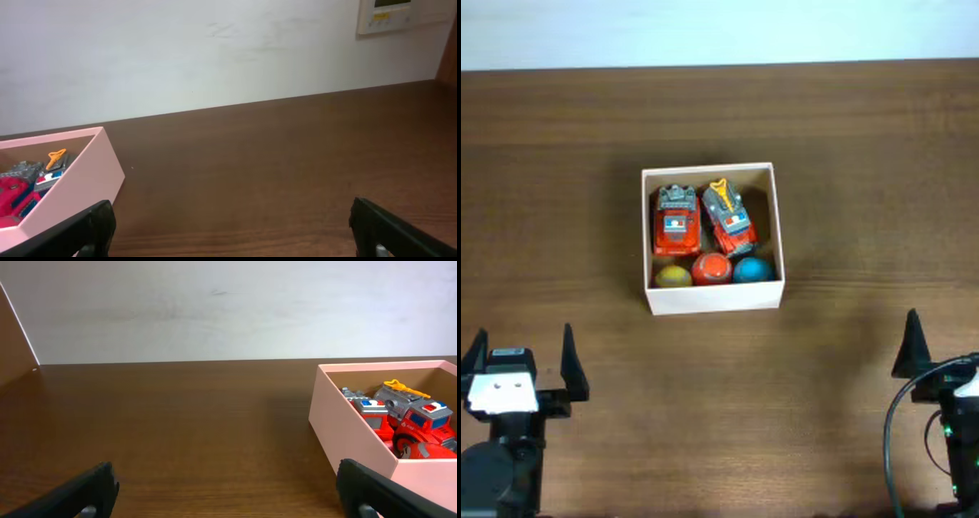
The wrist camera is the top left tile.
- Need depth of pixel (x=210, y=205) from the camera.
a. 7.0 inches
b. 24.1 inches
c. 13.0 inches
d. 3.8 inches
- c. 13.0 inches
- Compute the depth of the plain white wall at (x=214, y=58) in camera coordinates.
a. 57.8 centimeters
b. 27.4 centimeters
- a. 57.8 centimeters
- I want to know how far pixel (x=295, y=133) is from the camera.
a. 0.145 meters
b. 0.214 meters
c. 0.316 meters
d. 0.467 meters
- d. 0.467 meters
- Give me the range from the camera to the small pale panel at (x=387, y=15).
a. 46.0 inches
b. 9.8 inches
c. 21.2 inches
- c. 21.2 inches
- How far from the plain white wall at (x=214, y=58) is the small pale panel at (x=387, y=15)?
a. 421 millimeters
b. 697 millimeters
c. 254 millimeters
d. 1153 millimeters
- a. 421 millimeters
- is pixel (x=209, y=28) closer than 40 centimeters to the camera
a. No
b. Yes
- a. No
